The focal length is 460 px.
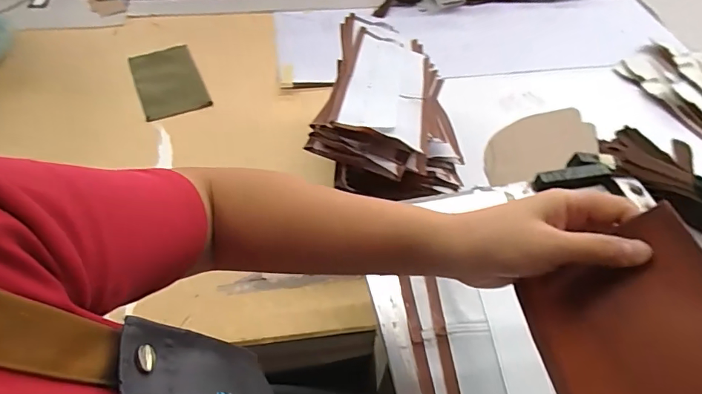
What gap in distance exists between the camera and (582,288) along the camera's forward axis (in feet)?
0.943

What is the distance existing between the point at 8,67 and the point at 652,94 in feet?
3.733

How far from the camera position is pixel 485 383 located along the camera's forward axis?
0.368 meters

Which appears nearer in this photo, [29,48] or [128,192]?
[128,192]

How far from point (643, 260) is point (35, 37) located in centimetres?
99.0

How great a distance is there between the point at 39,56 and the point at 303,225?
74.6cm

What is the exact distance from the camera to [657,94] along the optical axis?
819 millimetres

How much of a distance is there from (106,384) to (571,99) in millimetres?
823

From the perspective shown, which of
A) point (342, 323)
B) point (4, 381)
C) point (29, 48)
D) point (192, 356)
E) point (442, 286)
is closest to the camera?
point (4, 381)

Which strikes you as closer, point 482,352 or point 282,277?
point 482,352

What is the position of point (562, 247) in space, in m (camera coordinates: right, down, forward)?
(0.124, 0.030, 0.271)

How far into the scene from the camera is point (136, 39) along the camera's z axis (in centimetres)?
87.0

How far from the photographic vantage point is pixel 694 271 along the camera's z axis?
0.246m

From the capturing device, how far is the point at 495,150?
0.764m

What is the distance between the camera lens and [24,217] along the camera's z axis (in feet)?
0.663

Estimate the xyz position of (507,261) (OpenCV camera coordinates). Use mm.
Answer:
(95, 40, 281)

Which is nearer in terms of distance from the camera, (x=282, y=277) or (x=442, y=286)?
(x=442, y=286)

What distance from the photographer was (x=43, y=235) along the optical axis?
20.7cm

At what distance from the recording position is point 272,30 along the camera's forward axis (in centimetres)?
93.5

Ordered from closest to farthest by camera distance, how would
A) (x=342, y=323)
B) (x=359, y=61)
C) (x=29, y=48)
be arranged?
(x=342, y=323) → (x=359, y=61) → (x=29, y=48)

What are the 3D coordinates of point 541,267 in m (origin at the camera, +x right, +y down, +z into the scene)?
(0.115, 0.043, 0.277)

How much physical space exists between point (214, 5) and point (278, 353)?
2.501ft

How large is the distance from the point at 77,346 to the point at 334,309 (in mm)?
363
